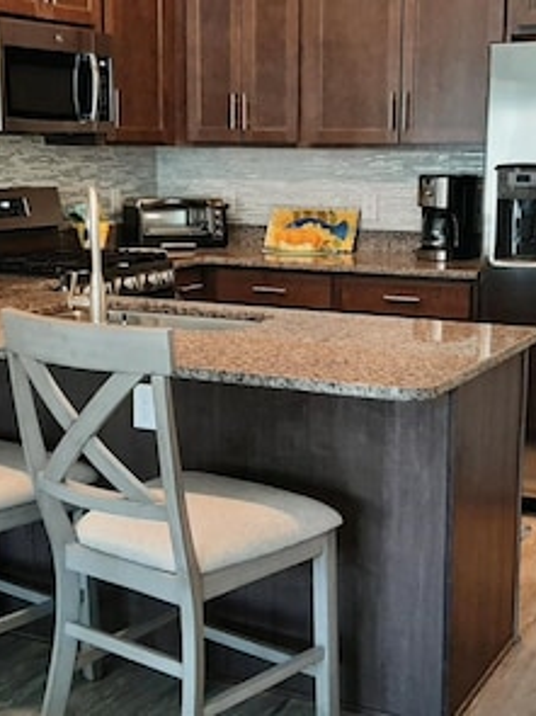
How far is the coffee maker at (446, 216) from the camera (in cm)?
459.8
